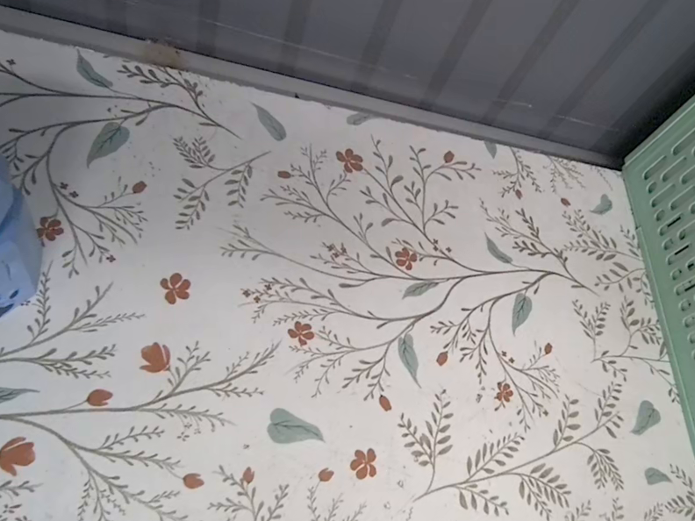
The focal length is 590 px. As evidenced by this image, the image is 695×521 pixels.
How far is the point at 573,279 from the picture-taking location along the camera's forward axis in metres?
0.425

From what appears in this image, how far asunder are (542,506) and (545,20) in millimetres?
300

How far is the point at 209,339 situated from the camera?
334 mm

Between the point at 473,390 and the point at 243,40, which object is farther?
the point at 243,40

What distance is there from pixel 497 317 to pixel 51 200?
27.4 cm

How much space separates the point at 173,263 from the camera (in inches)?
13.66

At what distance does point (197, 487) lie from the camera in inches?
11.81

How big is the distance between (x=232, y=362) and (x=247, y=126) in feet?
0.491

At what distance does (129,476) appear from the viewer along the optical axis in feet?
0.966

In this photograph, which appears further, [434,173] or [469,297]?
[434,173]

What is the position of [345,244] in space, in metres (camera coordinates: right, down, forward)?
(0.001, -0.008, 0.384)

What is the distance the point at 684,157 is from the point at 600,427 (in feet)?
0.663

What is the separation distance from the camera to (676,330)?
418mm

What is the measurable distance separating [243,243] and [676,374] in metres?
0.322

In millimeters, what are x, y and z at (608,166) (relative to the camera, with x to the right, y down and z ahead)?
(223, -73, 487)

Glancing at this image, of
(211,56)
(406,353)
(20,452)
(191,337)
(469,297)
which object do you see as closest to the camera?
(20,452)

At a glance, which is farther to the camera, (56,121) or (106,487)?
(56,121)

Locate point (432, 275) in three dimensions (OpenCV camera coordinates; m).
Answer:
(0.059, 0.011, 0.392)

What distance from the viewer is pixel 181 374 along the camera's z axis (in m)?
0.322

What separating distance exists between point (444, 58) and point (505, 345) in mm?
200

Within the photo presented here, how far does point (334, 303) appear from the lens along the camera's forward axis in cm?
36.4

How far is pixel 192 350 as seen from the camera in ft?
1.080

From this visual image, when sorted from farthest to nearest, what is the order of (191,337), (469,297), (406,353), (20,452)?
(469,297), (406,353), (191,337), (20,452)
